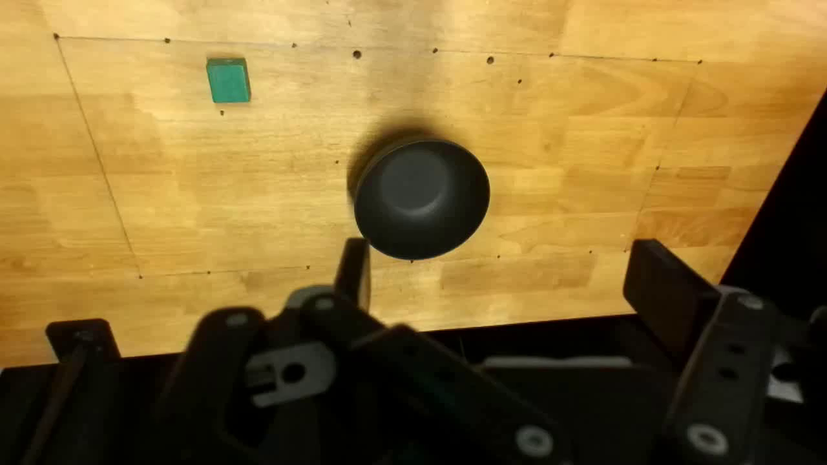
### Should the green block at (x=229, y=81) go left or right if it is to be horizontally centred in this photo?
right

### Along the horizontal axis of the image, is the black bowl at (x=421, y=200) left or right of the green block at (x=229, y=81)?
right

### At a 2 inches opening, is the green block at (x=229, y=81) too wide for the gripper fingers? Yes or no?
no

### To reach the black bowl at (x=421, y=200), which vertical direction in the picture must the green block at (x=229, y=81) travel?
down

